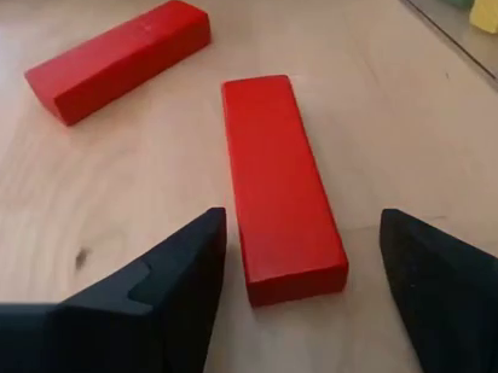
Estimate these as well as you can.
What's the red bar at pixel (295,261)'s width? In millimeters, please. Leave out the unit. 23
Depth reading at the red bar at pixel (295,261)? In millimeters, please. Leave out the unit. 91
